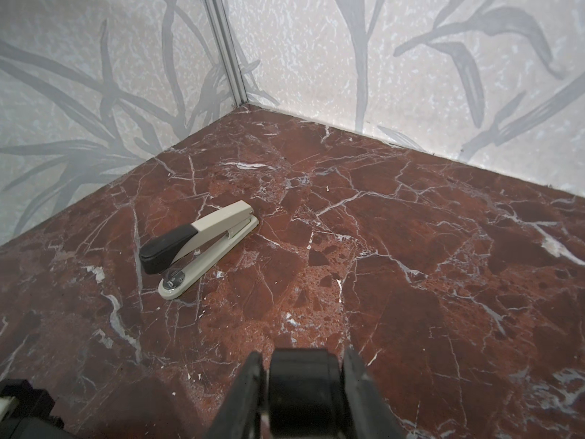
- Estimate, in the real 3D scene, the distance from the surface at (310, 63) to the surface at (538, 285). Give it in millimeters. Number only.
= 509
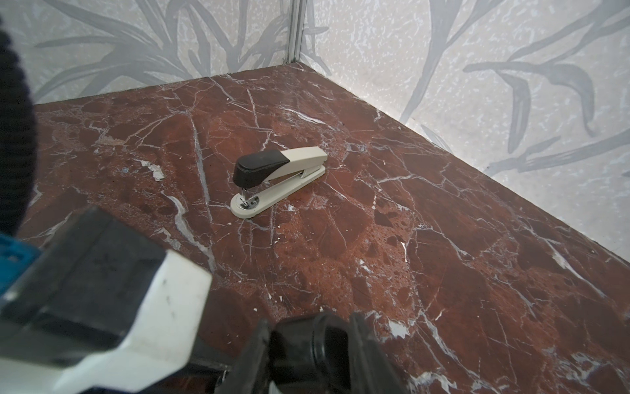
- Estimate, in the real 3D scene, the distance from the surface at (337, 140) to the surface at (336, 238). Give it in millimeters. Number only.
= 205
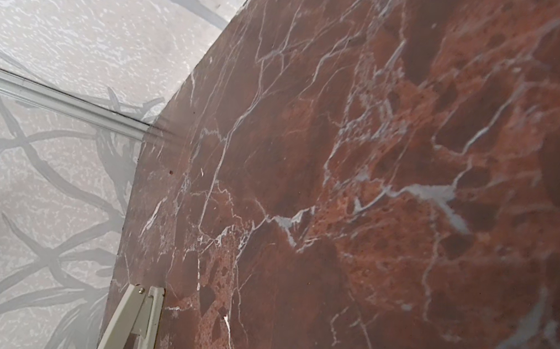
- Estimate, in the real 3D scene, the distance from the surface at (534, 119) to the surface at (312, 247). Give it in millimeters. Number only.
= 96
